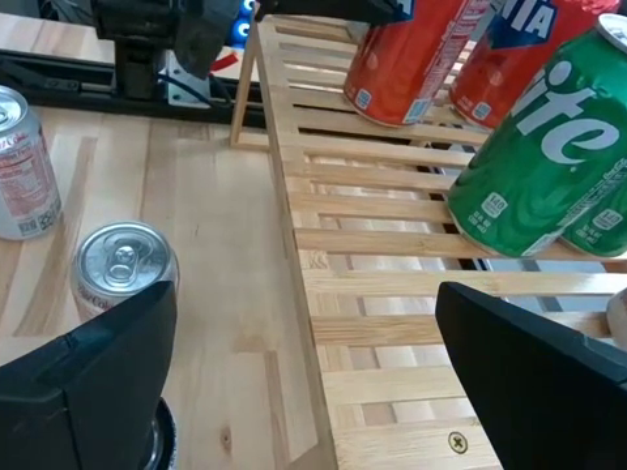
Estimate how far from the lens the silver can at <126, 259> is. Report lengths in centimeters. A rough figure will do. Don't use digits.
Twenty-five centimetres.
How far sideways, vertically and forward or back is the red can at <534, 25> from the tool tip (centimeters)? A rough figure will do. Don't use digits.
Right sixteen centimetres, then up nine centimetres, then forward twenty-one centimetres.
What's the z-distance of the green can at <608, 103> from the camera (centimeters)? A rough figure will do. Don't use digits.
Eighteen centimetres.
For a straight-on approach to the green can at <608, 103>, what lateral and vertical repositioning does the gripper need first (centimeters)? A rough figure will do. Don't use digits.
Right thirteen centimetres, then up four centimetres.
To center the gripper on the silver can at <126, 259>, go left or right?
Left.
